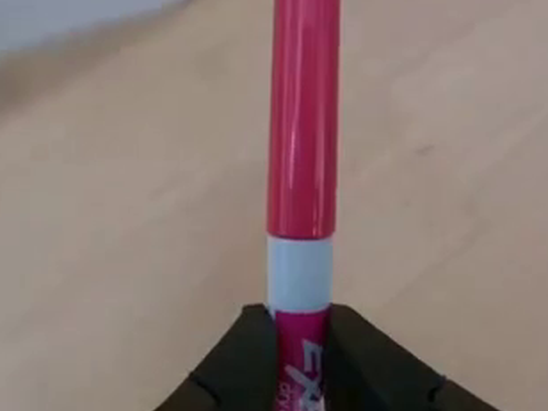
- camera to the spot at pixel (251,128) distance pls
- 150 mm.
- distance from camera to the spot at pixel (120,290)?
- Approximately 138 mm.
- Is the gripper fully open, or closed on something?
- Closed on something.
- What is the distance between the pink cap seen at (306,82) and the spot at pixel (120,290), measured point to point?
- It comes to 77 mm.
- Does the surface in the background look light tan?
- Yes, the background surface is a light tan colour.
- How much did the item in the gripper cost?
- Can't tell from the photo.
